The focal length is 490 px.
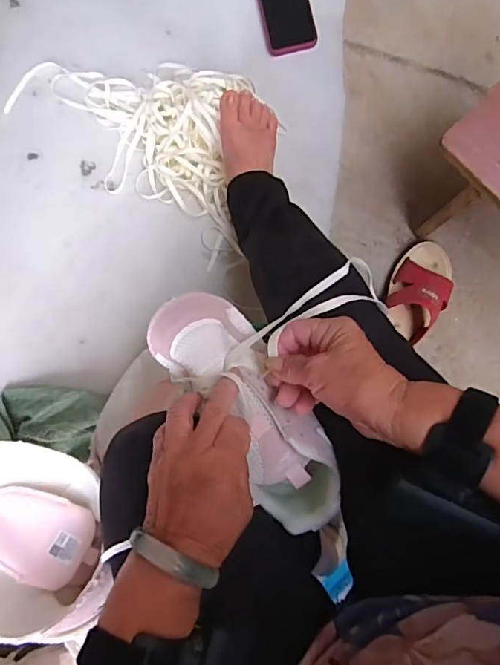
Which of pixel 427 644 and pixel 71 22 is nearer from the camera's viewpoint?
pixel 427 644

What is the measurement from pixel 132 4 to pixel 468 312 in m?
0.765

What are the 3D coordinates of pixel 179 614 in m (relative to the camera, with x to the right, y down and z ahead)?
(-0.044, 0.174, 0.307)

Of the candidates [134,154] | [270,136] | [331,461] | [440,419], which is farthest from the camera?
[134,154]

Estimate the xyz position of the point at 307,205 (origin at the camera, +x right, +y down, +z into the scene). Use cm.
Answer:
(9.2, -20.4, 77.3)

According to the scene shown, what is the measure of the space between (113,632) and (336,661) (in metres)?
0.155

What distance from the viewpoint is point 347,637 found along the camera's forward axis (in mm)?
357

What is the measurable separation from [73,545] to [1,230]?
541 mm

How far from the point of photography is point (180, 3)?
2.650 ft

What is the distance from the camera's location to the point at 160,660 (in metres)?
0.295

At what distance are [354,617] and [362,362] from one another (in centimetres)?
19.4

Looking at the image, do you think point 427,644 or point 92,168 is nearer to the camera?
point 427,644

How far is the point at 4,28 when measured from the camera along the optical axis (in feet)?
2.675

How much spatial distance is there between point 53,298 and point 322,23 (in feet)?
2.067

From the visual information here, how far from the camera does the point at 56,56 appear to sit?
2.648 ft

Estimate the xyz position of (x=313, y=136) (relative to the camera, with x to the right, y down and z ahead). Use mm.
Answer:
(104, -321, 789)

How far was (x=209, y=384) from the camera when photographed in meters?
0.400

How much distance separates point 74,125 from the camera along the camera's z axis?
0.797 metres

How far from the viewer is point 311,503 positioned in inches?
17.71

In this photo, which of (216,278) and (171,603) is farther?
(216,278)

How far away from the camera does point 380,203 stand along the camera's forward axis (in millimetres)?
781

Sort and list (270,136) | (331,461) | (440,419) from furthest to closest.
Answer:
(270,136), (331,461), (440,419)

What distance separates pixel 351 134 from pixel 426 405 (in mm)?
587
